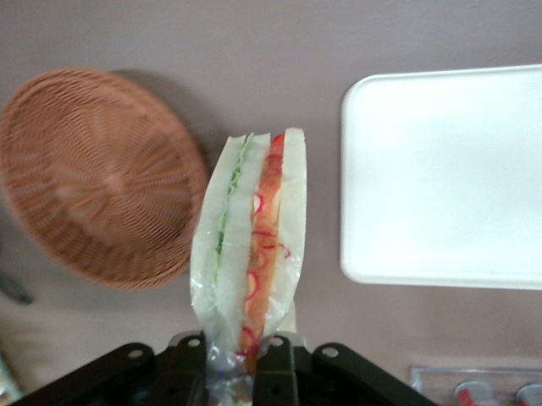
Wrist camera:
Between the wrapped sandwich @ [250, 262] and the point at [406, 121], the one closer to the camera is the wrapped sandwich @ [250, 262].
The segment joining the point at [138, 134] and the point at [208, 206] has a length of 13 inches.
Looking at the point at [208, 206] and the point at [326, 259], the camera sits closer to the point at [208, 206].
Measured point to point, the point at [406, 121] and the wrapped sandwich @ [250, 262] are 13 inches apart.
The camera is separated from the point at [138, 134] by 17 inches.
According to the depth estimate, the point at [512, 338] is 18 inches from the camera.
